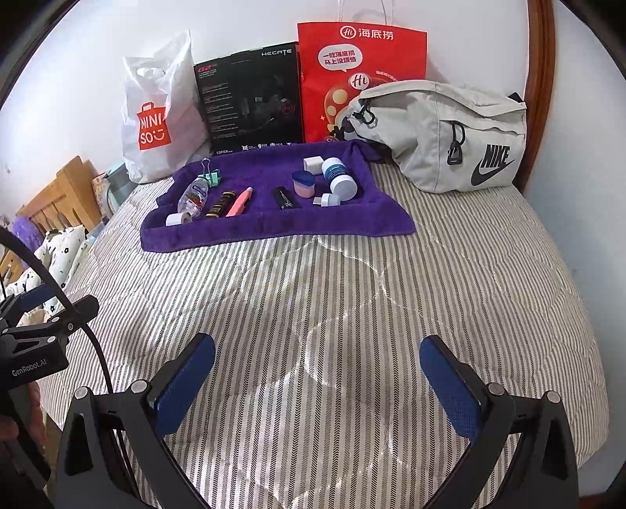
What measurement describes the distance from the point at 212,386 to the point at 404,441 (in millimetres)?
172

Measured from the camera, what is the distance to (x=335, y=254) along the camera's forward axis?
0.276 meters

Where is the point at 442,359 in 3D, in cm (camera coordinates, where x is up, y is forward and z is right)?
(-3.9, 8.5, 5.2)

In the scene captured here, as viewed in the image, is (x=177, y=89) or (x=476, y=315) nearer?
(x=476, y=315)

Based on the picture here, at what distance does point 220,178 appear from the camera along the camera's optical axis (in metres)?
0.395

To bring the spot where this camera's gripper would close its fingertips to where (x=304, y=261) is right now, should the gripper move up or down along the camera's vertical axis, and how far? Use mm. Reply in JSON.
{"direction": "up", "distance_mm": 42}

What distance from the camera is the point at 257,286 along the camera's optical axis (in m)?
0.254

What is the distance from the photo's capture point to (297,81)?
347 mm

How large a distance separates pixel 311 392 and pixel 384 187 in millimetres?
317

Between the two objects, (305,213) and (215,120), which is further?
(215,120)

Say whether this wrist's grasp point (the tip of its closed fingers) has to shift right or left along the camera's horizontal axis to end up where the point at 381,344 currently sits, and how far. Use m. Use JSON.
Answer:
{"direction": "right", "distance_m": 0.056}

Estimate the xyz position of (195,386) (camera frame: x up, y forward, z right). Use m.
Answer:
(-0.050, 0.082, -0.051)

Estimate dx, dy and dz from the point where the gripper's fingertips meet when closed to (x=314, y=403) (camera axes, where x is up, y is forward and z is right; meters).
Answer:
(-0.075, 0.044, -0.004)

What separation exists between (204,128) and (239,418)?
536 millimetres

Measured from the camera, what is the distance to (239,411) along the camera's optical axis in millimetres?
169

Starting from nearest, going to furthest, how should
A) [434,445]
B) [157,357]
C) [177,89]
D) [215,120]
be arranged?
[434,445] → [157,357] → [177,89] → [215,120]

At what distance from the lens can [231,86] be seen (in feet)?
1.148

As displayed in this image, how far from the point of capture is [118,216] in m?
0.388

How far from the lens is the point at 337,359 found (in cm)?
19.8

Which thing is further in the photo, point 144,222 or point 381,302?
point 144,222

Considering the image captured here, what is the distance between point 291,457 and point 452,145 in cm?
40.8

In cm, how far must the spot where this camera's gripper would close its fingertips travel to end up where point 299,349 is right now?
8.8

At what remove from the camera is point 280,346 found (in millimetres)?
207

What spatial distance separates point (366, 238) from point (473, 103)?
1.038 ft

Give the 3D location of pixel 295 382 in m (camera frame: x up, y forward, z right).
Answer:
(-0.098, 0.186, -0.019)

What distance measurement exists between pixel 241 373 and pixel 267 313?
65 mm

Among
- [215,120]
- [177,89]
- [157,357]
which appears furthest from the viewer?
[215,120]
